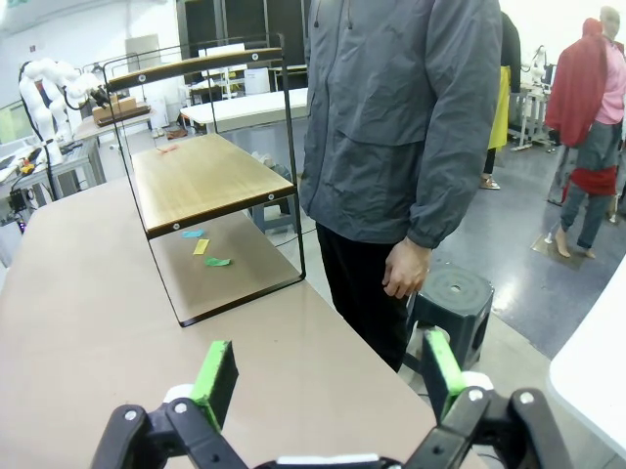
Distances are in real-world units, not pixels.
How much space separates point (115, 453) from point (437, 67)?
1.792ft

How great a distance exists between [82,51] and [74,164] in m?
4.351

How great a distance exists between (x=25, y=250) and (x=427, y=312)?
1224 millimetres

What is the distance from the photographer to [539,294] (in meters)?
1.558

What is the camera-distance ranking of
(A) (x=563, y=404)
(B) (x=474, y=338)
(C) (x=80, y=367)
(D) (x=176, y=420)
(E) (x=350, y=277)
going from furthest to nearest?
(B) (x=474, y=338)
(E) (x=350, y=277)
(C) (x=80, y=367)
(A) (x=563, y=404)
(D) (x=176, y=420)

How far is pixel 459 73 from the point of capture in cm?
42.6

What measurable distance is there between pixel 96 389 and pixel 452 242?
6.532ft

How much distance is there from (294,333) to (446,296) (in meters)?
0.801

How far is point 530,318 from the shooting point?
1.435 m

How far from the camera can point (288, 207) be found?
102.05 inches

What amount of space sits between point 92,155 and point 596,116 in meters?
3.273

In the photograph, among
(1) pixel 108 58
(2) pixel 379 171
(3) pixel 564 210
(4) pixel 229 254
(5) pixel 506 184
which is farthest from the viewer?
(1) pixel 108 58

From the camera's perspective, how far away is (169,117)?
5826 mm

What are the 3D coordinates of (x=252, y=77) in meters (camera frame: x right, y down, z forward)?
(-0.931, -2.562, 4.958)

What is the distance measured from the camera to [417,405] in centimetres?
35.5

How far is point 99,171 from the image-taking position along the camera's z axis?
2379 mm

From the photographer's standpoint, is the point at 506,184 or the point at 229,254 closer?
the point at 229,254

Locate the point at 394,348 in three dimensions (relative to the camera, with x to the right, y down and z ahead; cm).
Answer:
(20.8, 26.7, 85.9)

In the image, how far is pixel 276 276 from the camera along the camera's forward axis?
22.64 inches

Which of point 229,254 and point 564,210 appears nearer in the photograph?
point 229,254

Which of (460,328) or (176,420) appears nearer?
(176,420)

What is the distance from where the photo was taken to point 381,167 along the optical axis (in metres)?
0.583

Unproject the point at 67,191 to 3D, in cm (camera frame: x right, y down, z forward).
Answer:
(-185.8, -39.5, 219.7)
